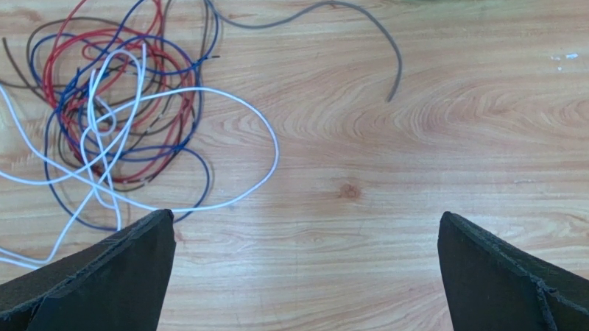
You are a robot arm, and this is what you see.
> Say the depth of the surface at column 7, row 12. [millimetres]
362 millimetres
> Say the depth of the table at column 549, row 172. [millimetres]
355 millimetres
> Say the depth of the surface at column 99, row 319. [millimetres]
96 millimetres
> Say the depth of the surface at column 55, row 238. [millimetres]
360 millimetres
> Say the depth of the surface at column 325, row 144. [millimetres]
358 millimetres
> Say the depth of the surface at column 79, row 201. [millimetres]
360 millimetres
